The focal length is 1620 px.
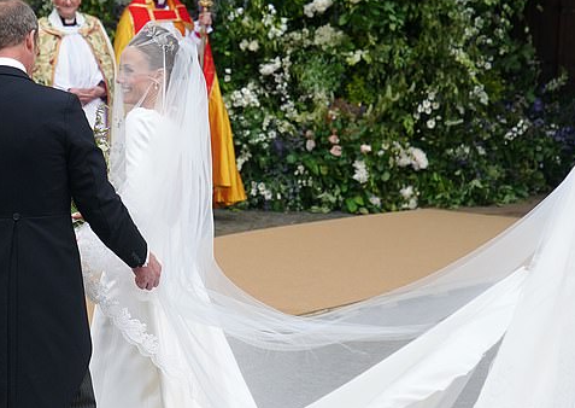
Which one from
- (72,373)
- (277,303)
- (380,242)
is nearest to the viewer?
(72,373)

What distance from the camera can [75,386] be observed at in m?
4.70

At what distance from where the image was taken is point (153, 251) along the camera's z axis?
16.6ft

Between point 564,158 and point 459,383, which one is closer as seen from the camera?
point 459,383

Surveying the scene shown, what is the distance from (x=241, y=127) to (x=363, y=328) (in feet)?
27.3

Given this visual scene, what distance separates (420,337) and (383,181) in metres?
8.62

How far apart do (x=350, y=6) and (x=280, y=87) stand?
88 centimetres

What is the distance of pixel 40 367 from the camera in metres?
4.65

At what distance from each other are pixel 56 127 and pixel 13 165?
16cm

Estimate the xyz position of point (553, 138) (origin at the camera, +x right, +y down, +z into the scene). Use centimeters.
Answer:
(247, -61, 1507)

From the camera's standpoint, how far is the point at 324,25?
536 inches

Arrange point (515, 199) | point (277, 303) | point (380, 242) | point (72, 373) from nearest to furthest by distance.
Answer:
point (72, 373) → point (277, 303) → point (380, 242) → point (515, 199)

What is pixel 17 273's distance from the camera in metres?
4.63

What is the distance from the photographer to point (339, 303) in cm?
964

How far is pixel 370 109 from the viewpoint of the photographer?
532 inches

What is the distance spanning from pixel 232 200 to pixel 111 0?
2562 mm

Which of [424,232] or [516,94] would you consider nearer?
[424,232]

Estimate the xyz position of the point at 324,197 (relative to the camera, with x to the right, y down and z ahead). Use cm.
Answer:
(31, -5, 1342)

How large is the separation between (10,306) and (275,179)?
8776 millimetres

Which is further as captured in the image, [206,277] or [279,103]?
[279,103]

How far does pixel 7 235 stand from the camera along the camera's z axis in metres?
4.62

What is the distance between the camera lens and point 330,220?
1289 centimetres

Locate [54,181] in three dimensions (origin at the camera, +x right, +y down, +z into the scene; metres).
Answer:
(-0.67, -0.06, 4.65)
